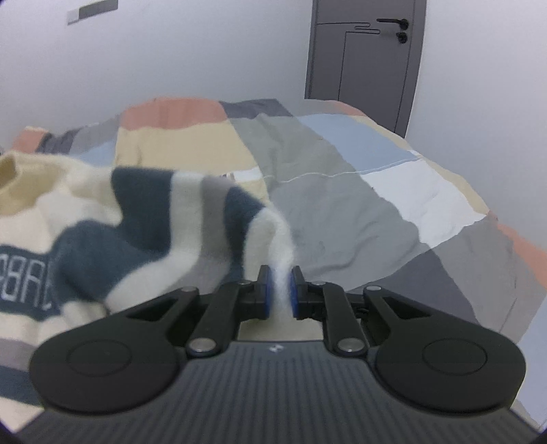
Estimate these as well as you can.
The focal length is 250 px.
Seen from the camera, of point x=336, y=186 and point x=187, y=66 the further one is point x=187, y=66.
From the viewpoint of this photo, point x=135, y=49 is 1133 millimeters away.
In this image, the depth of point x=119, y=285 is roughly 163 millimeters.
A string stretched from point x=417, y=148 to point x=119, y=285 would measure 1134 millimeters.
